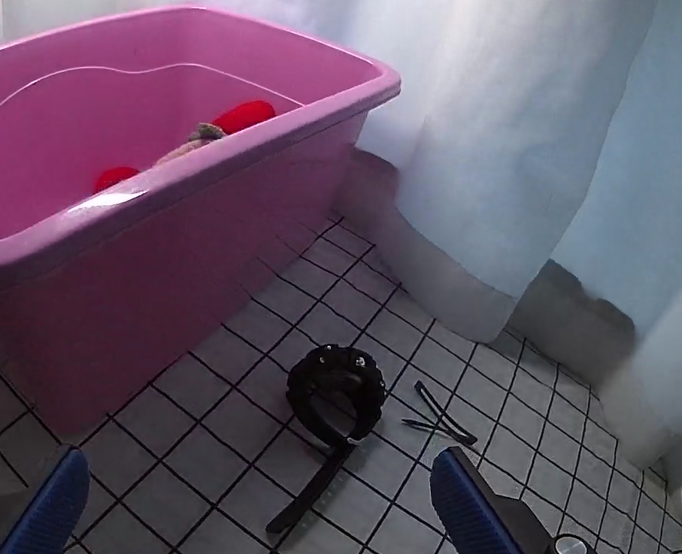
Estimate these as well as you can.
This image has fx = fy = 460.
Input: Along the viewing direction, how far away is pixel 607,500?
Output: 34.1 centimetres
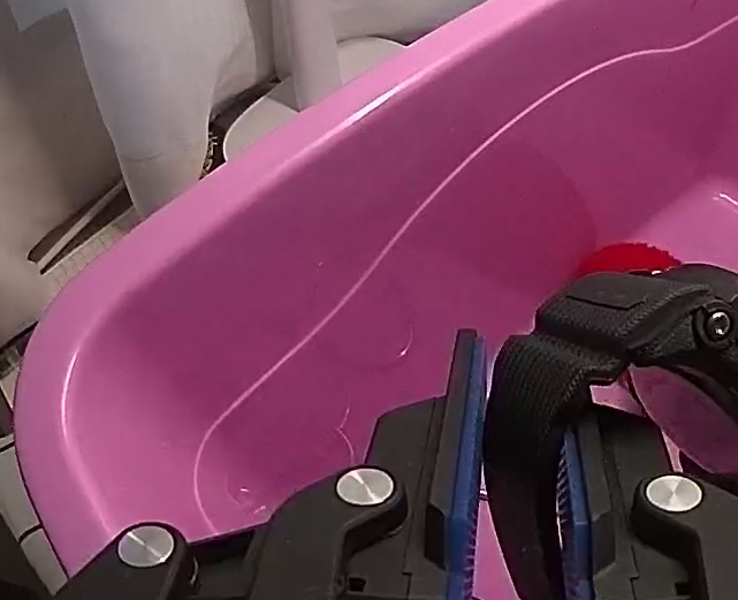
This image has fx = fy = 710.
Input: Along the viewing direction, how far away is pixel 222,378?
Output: 19.0 centimetres
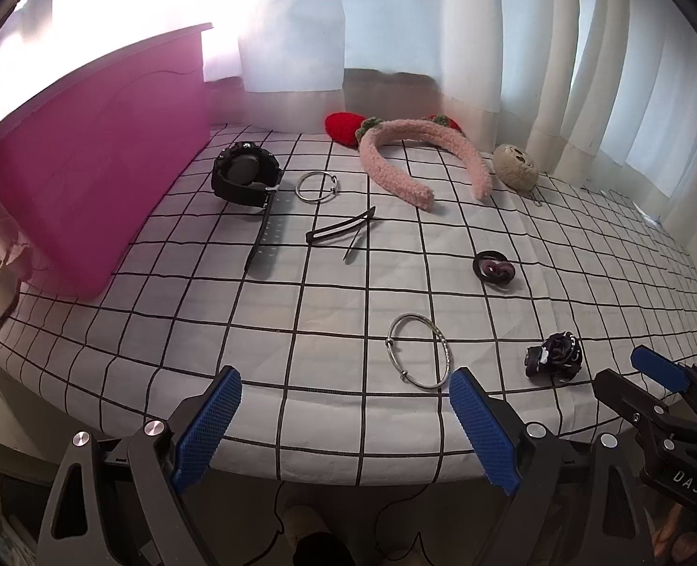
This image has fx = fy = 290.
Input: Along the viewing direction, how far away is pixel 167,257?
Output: 22.1 centimetres
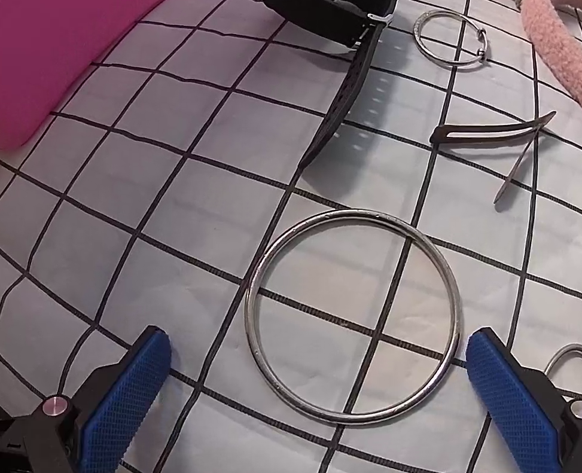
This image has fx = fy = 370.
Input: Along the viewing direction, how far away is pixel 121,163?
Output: 14.4 centimetres
